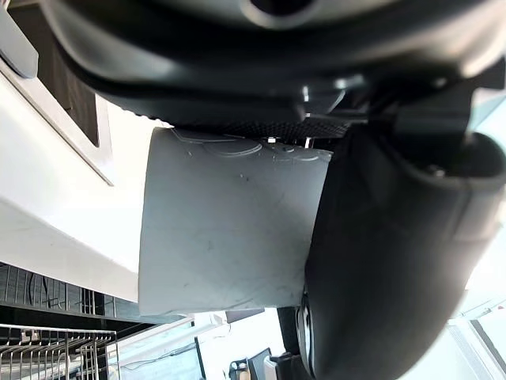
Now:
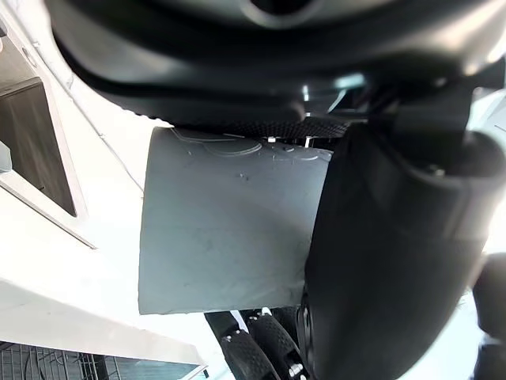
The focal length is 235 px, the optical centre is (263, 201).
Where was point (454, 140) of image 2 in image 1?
on the gripper
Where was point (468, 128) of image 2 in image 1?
on the gripper
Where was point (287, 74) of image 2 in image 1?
on the gripper
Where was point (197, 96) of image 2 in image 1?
on the gripper
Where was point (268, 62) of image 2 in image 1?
on the gripper
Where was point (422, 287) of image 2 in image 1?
on the gripper
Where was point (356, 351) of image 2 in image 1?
on the gripper
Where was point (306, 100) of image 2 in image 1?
on the gripper
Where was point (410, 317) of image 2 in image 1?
on the gripper
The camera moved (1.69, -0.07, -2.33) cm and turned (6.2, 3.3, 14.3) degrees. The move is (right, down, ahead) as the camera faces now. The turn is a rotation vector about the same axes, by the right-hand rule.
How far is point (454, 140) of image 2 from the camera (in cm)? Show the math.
Same point in image 1: it moves with the camera, so can't triangulate
Depth by eye ≈ 4.3 cm
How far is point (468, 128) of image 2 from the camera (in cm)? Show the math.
Same point in image 1: it moves with the camera, so can't triangulate
Depth by eye ≈ 4.3 cm
